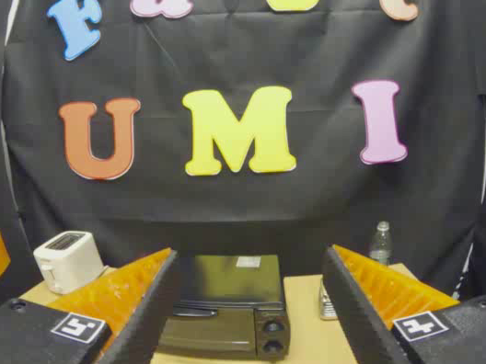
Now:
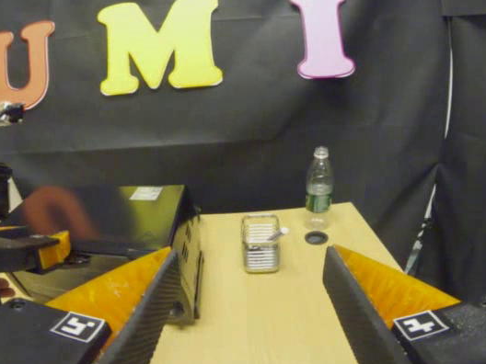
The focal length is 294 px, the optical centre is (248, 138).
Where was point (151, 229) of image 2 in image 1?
[257, 291]
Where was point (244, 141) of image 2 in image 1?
[314, 216]
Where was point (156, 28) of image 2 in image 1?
[238, 117]
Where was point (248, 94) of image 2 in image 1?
[318, 177]
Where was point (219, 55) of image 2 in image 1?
[293, 144]
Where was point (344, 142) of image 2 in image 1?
[397, 212]
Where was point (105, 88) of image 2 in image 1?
[190, 169]
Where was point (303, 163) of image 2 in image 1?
[366, 234]
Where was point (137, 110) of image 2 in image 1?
[218, 189]
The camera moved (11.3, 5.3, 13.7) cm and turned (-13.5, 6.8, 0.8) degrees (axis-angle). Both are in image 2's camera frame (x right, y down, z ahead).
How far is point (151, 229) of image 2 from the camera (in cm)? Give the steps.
Same point in image 1: (257, 291)
Lens distortion: too large to triangulate
Depth ≈ 38.9 cm
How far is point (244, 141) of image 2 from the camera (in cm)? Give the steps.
Same point in image 1: (314, 216)
Lens distortion: too large to triangulate
Depth ≈ 81.2 cm
